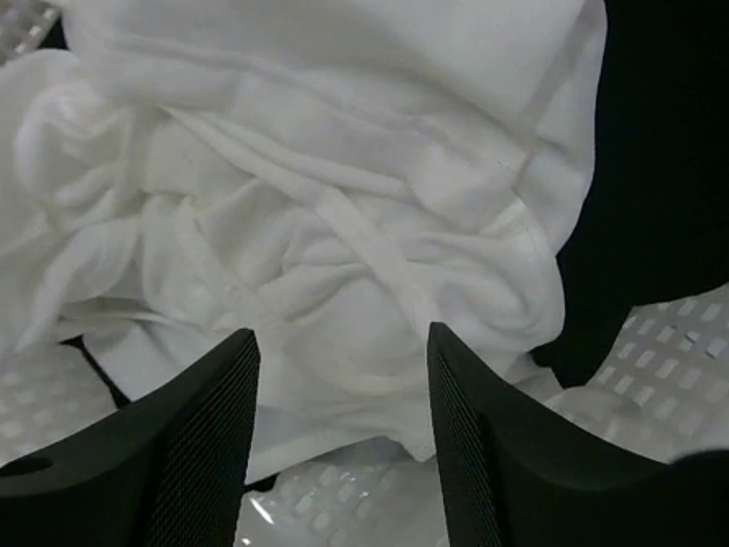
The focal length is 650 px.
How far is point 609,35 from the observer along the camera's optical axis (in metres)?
0.151

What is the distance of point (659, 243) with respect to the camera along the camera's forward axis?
17.8cm

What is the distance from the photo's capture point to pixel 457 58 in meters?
0.135

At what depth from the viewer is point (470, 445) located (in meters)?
0.090

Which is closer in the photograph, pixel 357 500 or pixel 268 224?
pixel 268 224

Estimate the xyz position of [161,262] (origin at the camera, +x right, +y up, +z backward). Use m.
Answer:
(-0.059, 0.003, -0.187)

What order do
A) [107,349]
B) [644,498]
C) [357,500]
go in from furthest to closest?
1. [357,500]
2. [107,349]
3. [644,498]

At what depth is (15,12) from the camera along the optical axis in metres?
0.265

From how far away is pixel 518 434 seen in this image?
0.280 ft

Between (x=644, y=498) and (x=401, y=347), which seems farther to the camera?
(x=401, y=347)

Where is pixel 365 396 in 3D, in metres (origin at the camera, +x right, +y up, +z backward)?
(0.000, -0.035, -0.187)

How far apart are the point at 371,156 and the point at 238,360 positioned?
62 mm

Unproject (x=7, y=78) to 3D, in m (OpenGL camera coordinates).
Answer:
(-0.093, 0.051, -0.166)

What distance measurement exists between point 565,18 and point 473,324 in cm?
8.0

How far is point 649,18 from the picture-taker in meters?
0.148

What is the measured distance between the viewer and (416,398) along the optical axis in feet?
0.621

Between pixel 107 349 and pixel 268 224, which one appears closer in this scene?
pixel 268 224

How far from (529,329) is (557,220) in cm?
3.0

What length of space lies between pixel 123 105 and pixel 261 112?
0.125 feet

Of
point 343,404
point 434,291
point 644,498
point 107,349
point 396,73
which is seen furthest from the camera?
point 107,349

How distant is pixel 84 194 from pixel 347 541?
6.67 inches

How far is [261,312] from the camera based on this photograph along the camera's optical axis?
0.182 m

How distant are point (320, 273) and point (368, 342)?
0.024 m
